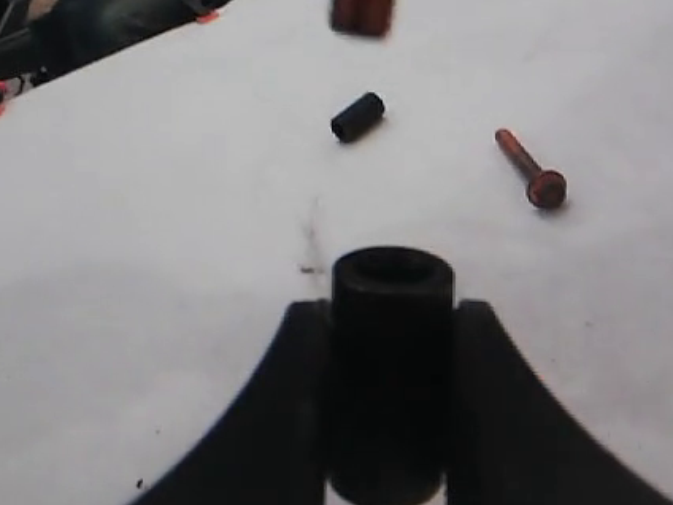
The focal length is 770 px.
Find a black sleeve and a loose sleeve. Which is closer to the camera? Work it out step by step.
Black sleeve: pixel (391, 396), depth ≈ 10.4 cm
Loose sleeve: pixel (359, 115), depth ≈ 48.1 cm
Depths: 10.4 < 48.1
Answer: black sleeve
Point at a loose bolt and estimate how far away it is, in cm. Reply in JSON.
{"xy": [530, 165], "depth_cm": 40.3}
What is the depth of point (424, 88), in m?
0.517
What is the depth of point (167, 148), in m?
0.530
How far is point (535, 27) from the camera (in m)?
0.550
